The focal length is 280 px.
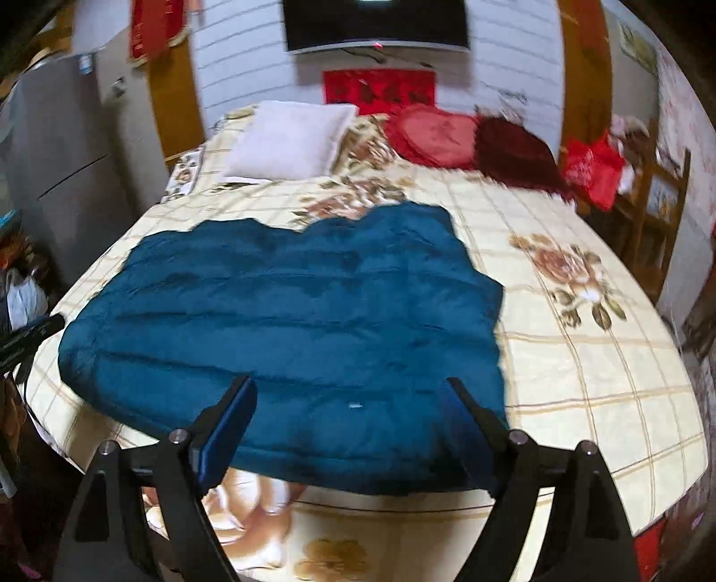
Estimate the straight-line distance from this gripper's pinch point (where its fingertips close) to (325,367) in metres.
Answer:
0.08

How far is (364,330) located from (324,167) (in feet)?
2.55

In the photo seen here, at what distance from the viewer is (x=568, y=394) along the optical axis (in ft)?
0.72

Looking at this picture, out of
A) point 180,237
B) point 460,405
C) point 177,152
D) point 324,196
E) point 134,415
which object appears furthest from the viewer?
point 177,152

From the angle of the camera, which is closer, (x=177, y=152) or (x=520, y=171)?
(x=520, y=171)

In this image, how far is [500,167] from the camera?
84.8 cm

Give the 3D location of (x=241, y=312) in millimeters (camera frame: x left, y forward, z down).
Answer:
(93, 235, 6)

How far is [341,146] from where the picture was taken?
942 millimetres

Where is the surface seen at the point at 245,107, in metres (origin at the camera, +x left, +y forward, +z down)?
(0.440, 0.909, -0.868)

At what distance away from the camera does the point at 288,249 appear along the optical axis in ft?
1.03

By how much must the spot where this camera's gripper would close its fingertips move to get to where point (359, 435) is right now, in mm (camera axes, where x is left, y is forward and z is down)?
(-9, 45, 53)

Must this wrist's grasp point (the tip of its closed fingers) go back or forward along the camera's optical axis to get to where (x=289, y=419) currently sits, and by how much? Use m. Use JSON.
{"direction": "forward", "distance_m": 0.050}

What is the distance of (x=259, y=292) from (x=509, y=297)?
1.069 ft

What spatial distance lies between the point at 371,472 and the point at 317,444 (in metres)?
0.04

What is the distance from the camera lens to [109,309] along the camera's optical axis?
0.28 m

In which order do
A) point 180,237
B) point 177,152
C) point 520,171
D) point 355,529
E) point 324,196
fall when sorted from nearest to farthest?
point 355,529 < point 180,237 < point 324,196 < point 520,171 < point 177,152

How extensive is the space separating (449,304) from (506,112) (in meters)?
1.25

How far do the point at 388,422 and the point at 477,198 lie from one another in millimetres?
651

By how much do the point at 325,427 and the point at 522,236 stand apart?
53.3cm

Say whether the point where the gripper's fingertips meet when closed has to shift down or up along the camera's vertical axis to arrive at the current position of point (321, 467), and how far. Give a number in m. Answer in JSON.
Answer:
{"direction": "down", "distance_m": 0.076}

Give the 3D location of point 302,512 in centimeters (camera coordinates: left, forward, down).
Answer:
(3.5, 17.6, 17.0)

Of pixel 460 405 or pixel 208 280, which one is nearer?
pixel 460 405

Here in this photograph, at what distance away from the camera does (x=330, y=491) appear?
0.19m

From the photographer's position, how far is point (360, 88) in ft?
2.99

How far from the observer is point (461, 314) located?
0.672 ft

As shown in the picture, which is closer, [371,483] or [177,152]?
[371,483]

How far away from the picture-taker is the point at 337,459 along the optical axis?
16.9 centimetres
